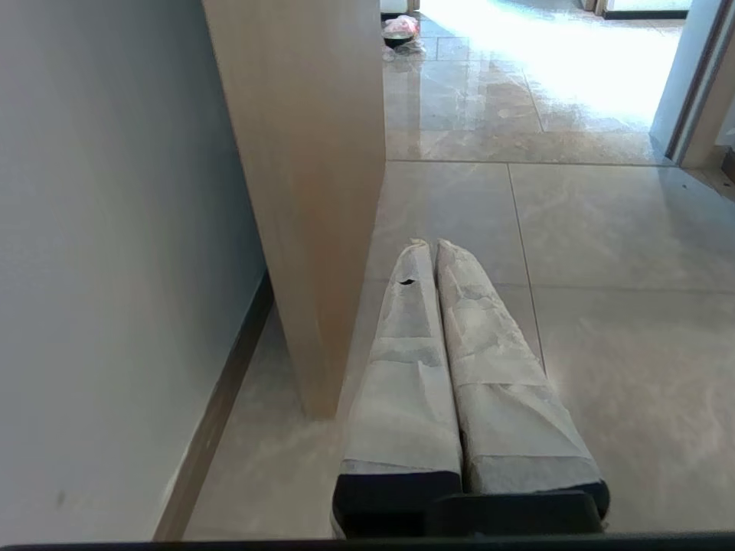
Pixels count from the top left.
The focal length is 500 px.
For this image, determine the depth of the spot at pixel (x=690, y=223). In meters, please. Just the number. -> 1.323
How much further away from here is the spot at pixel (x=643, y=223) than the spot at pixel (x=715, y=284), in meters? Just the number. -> 0.199
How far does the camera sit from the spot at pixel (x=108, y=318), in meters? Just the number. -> 0.603
